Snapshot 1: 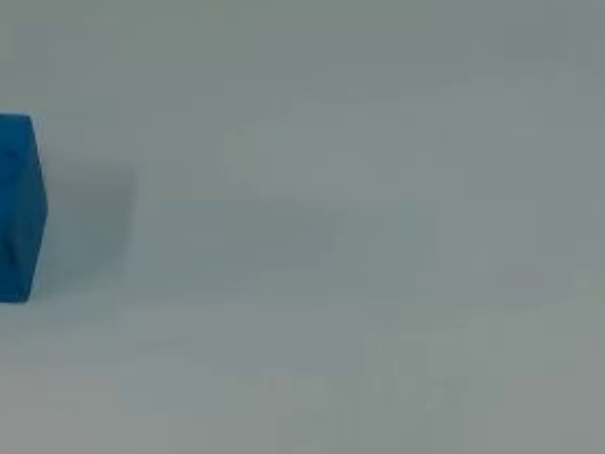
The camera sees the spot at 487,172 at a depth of 0.55m.
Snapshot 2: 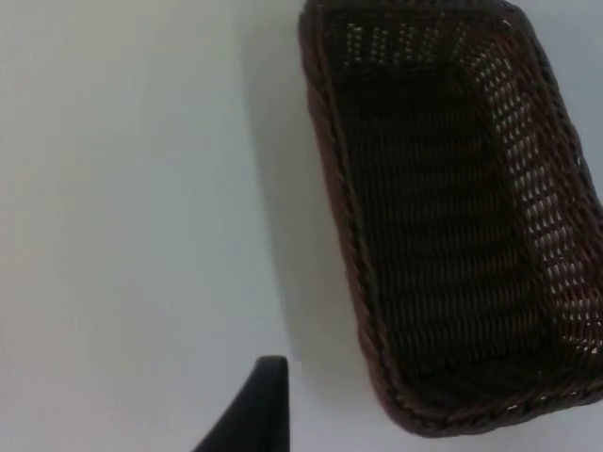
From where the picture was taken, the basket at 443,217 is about 0.43m away.
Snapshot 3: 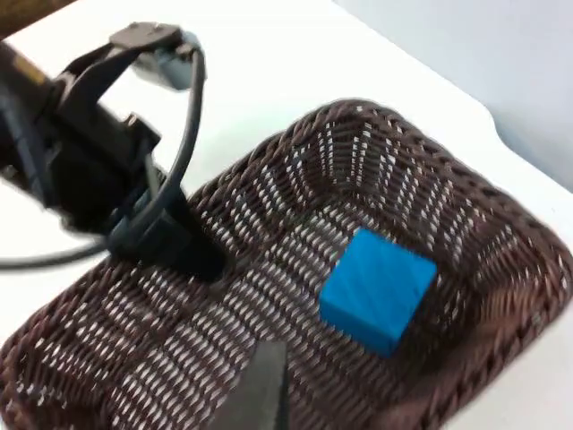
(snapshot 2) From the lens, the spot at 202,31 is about 0.45m away.
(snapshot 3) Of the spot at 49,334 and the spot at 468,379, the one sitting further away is the spot at 49,334.
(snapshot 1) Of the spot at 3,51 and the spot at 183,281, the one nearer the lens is the spot at 183,281.
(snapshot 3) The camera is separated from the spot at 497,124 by 0.63m.
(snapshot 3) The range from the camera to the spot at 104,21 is 0.68m.
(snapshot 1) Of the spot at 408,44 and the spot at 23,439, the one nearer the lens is the spot at 23,439.
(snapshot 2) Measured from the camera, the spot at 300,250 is 0.40m away.
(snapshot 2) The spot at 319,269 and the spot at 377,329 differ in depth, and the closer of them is the spot at 377,329.
